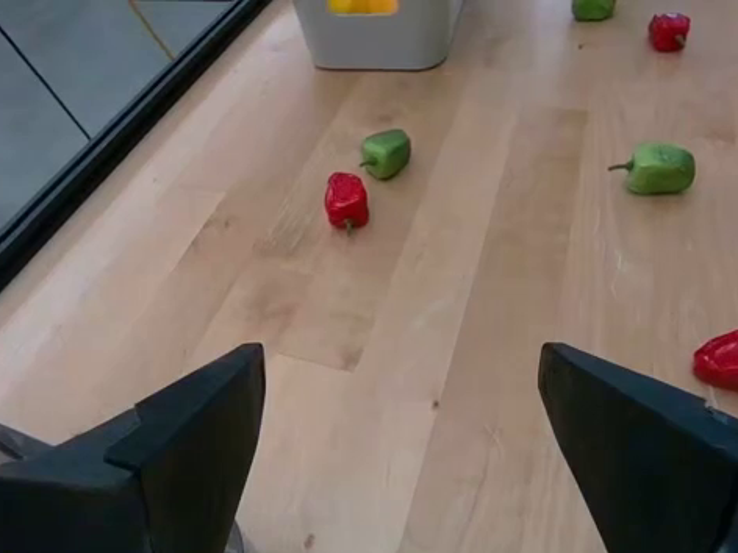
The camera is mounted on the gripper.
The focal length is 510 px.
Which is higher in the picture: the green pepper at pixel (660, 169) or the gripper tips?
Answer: The green pepper at pixel (660, 169)
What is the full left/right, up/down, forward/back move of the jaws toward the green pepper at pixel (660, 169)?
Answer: Right: 16.9 cm, up: 1.9 cm, forward: 21.0 cm
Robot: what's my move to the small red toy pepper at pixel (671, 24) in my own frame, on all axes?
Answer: Right: 23.6 cm, up: 11.6 cm, forward: 34.7 cm
